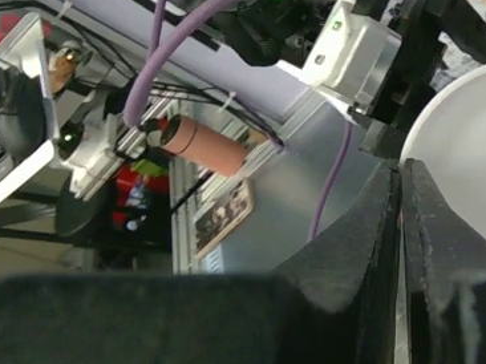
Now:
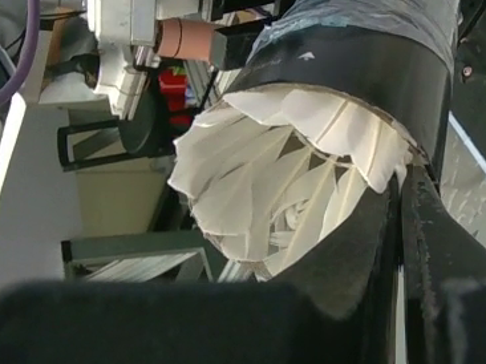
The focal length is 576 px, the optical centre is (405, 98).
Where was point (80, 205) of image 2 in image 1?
out of view
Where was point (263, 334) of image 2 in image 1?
on the gripper
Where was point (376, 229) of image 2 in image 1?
on the gripper
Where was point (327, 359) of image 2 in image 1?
on the gripper
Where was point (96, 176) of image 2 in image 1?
out of view
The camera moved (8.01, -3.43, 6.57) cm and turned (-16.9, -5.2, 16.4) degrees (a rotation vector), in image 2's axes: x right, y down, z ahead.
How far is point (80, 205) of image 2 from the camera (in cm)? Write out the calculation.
Match in image 1: out of view, so can't triangulate
Estimated depth ≈ 217.4 cm
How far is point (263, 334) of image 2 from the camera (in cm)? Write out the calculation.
Match in image 1: it moves with the camera, so can't triangulate
Estimated depth ≈ 3.2 cm
